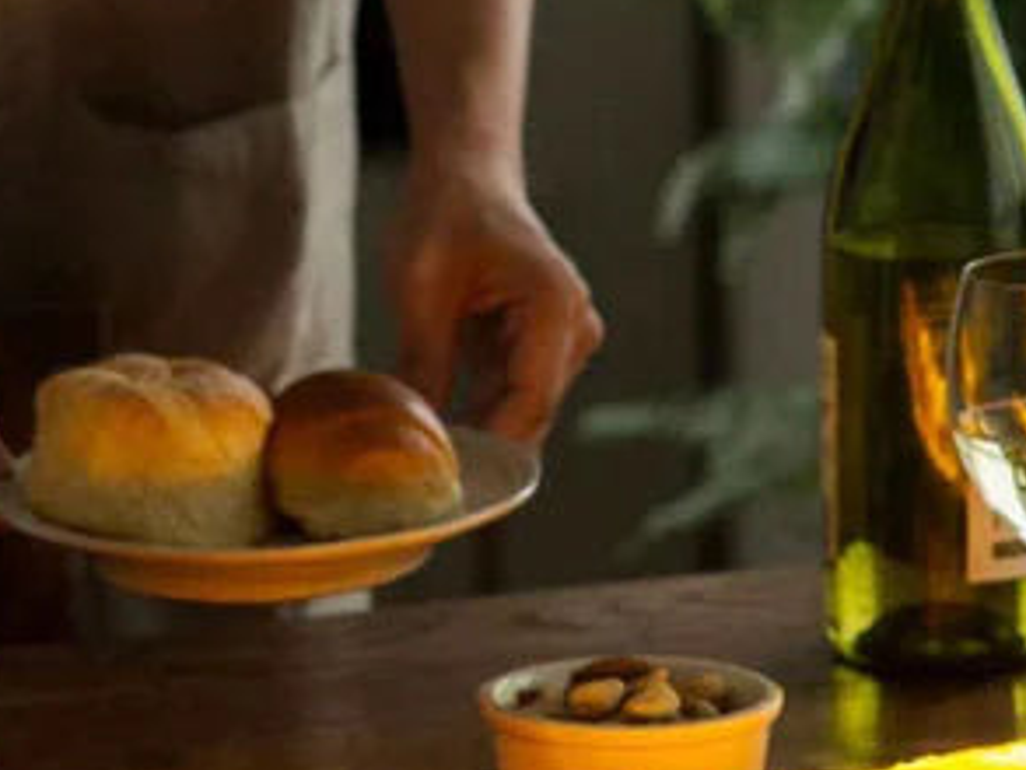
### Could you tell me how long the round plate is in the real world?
That's around 0.18 meters.

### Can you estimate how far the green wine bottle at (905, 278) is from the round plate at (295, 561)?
Best guess: 0.25 meters.

